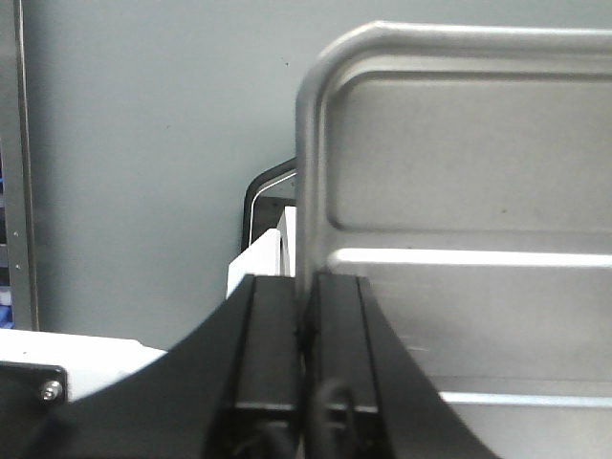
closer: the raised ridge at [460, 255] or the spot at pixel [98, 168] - The raised ridge at [460, 255].
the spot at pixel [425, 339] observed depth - 13 cm.
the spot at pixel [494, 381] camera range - 14 cm.
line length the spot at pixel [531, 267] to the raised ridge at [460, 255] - 2 cm.
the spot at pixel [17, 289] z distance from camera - 108 cm.
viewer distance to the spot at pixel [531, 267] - 12 cm.
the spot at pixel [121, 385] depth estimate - 7 cm.
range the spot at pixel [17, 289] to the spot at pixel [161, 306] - 33 cm.
